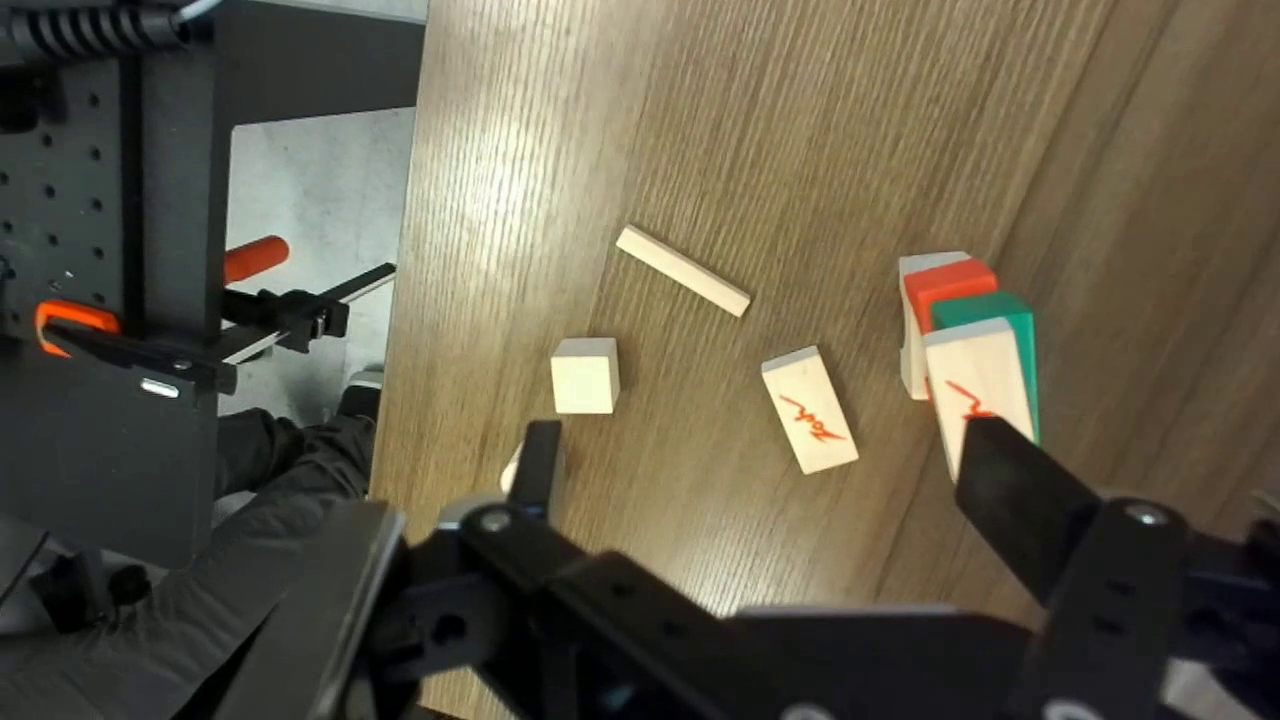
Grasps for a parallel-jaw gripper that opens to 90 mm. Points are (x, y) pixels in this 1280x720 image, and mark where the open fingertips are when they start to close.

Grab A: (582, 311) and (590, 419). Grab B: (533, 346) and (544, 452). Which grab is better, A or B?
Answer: A

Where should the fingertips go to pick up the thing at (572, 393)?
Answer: [[545, 367], [641, 366]]

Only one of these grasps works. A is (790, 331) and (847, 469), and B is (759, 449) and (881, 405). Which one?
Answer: A

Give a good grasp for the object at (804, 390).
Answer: [[762, 338], [857, 467]]

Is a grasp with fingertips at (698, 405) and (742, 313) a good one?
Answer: No

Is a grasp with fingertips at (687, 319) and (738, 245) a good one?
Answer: Yes

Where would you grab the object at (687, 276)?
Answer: [[668, 295], [702, 239]]

